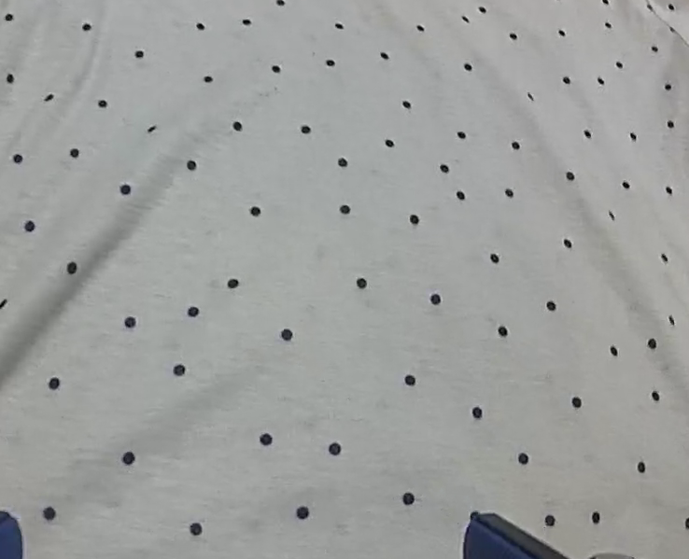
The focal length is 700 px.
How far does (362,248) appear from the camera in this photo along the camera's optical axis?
0.917 ft

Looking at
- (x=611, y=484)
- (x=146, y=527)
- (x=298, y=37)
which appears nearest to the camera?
(x=146, y=527)

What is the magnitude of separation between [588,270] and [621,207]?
0.047 metres

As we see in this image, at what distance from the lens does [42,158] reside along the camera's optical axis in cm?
26.2

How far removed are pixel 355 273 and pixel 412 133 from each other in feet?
0.270

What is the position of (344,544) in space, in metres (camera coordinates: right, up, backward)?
(0.002, -0.089, -0.221)

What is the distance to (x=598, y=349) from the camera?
11.07 inches

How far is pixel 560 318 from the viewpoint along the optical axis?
11.20 inches

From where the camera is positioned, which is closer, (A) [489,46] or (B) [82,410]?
(B) [82,410]

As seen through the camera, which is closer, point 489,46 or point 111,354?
point 111,354

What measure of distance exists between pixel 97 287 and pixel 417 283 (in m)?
0.125

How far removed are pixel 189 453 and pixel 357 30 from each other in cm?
22.8

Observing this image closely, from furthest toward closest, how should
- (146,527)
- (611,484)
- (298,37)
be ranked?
(298,37) > (611,484) > (146,527)

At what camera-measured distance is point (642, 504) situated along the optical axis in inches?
9.87

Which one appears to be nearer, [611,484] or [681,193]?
[611,484]

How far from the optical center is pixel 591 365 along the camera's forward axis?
0.908ft

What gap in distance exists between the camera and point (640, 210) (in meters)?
0.326

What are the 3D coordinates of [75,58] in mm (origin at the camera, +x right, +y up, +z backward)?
(-120, 105, -290)

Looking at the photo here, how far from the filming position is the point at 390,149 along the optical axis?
30.8 centimetres

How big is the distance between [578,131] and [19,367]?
11.34 inches

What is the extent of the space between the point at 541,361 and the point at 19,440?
20.1cm

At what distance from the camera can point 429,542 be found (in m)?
0.228

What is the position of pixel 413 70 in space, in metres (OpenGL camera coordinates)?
(0.036, 0.105, -0.336)
